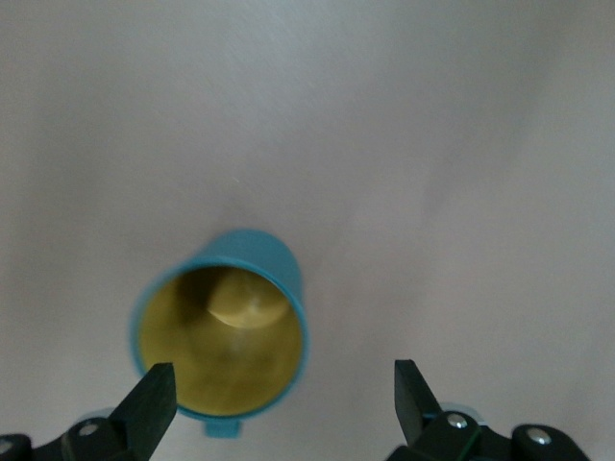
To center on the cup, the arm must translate left.
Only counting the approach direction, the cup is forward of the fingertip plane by 9 cm.
